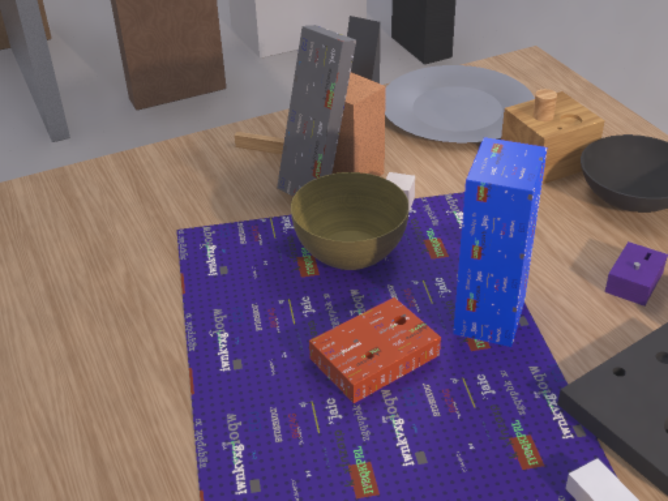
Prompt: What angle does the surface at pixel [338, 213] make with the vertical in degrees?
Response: 36

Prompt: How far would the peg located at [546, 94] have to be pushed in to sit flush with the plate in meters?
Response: 0.036

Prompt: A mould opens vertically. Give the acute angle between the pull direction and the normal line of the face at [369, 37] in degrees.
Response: 72

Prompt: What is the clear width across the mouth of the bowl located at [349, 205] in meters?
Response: 0.149

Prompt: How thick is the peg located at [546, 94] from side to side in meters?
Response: 0.030

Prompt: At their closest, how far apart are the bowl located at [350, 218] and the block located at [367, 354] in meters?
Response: 0.065

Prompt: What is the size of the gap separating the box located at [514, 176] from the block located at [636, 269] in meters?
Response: 0.102

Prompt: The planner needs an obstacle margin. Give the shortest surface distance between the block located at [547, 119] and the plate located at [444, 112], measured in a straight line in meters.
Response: 0.015

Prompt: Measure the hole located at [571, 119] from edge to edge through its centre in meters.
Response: 0.032

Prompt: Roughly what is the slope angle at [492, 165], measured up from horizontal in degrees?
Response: 0

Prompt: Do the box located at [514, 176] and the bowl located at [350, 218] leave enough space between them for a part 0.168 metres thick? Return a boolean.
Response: False

